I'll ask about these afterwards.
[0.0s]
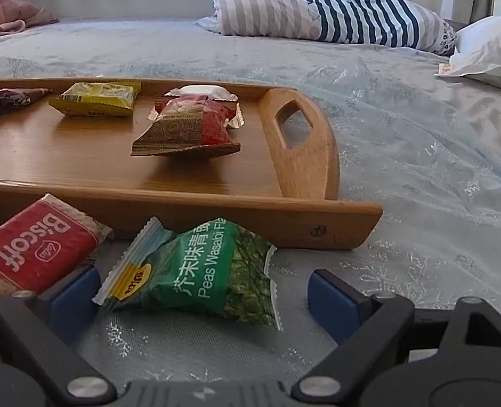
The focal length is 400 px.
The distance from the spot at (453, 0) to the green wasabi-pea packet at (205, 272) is 1.95 metres.
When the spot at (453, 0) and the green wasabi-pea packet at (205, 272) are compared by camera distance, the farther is the spot at (453, 0).
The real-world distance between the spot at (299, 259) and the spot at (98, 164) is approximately 0.15 metres.
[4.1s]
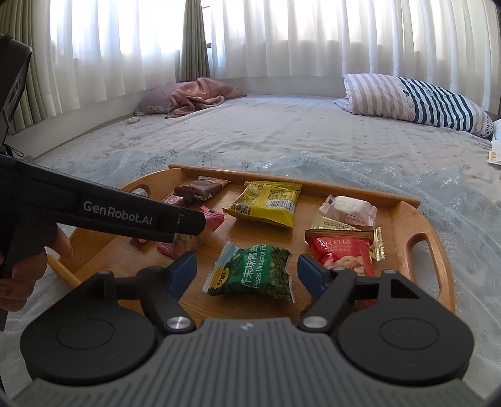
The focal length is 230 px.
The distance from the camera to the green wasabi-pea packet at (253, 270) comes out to 0.17 metres.
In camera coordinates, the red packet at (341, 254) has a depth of 0.16 metres.
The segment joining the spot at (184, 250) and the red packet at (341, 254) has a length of 0.14 metres.
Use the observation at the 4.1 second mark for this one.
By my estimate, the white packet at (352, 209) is 0.24 metres from the camera.
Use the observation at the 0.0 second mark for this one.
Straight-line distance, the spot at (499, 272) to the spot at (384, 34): 1.25 metres.
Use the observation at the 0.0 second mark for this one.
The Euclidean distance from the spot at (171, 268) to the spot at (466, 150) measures 0.32 metres.
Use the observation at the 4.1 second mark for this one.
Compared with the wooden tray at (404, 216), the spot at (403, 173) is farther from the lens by 0.11 metres.
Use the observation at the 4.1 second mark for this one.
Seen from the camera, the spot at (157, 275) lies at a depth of 0.09 metres.
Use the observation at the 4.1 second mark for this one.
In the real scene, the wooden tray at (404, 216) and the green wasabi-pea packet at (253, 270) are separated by 0.19 metres, point to point.
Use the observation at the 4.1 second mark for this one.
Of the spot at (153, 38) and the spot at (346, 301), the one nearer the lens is the spot at (346, 301).
